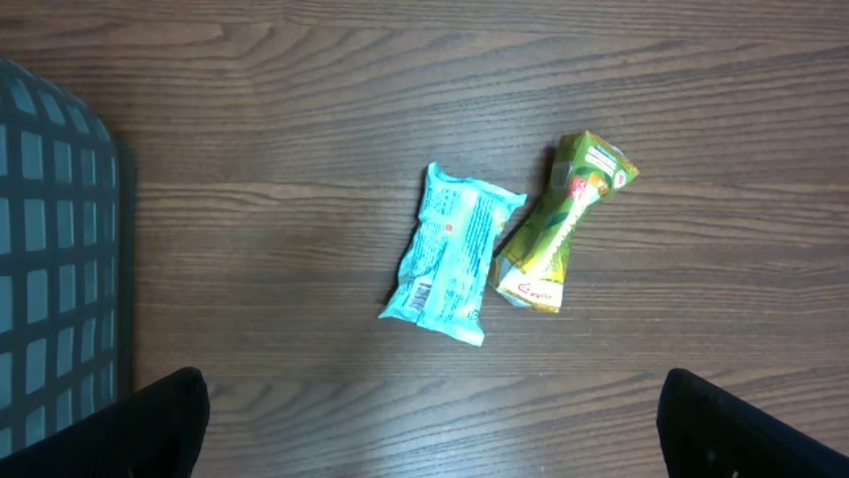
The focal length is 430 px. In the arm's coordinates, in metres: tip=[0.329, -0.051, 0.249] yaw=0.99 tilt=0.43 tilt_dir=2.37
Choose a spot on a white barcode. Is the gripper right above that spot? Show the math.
White barcode: pixel (422, 287)
Where the gripper would land: (397, 273)
Error right in the picture ~ 0.019 m
Error up in the picture ~ -0.009 m
Picture right, in the arm's axes = (cos(yaw), sin(yaw)) = (cos(0.99), sin(0.99)) = (0.549, 0.836)
Picture up, in the arm's axes = (-sin(yaw), cos(yaw)) = (-0.836, 0.549)
Move = error right * picture right + error up * picture up = 0.019 * (0.549, 0.836) + (-0.009) * (-0.836, 0.549) = (0.018, 0.011) m
New position = tip + move = (0.329, -0.051) + (0.018, 0.011) = (0.347, -0.040) m
Distance to move = sqrt(0.018**2 + 0.011**2) = 0.021 m
Lined up (within 0.02 m)? 0.021 >= 0.02, so no
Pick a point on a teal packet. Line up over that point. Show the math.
Teal packet: pixel (467, 210)
Where the gripper would land: (397, 273)
Error right in the picture ~ 0.052 m
Error up in the picture ~ 0.050 m
Picture right, in the arm's axes = (cos(yaw), sin(yaw)) = (cos(0.99), sin(0.99)) = (0.549, 0.836)
Picture up, in the arm's axes = (-sin(yaw), cos(yaw)) = (-0.836, 0.549)
Move = error right * picture right + error up * picture up = 0.052 * (0.549, 0.836) + 0.050 * (-0.836, 0.549) = (-0.013, 0.071) m
New position = tip + move = (0.329, -0.051) + (-0.013, 0.071) = (0.316, 0.020) m
Distance to move = sqrt((-0.013)**2 + 0.071**2) = 0.072 m
Lined up before the move (within 0.02 m)? 0.072 >= 0.02, so no
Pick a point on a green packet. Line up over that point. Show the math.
Green packet: pixel (593, 171)
Where the gripper would land: (397, 273)
Error right in the picture ~ 0.133 m
Error up in the picture ~ 0.075 m
Picture right, in the arm's axes = (cos(yaw), sin(yaw)) = (cos(0.99), sin(0.99)) = (0.549, 0.836)
Picture up, in the arm's axes = (-sin(yaw), cos(yaw)) = (-0.836, 0.549)
Move = error right * picture right + error up * picture up = 0.133 * (0.549, 0.836) + 0.075 * (-0.836, 0.549) = (0.010, 0.152) m
New position = tip + move = (0.329, -0.051) + (0.010, 0.152) = (0.339, 0.101) m
Distance to move = sqrt(0.010**2 + 0.152**2) = 0.152 m
Lined up before the move (within 0.02 m)? 0.152 >= 0.02, so no
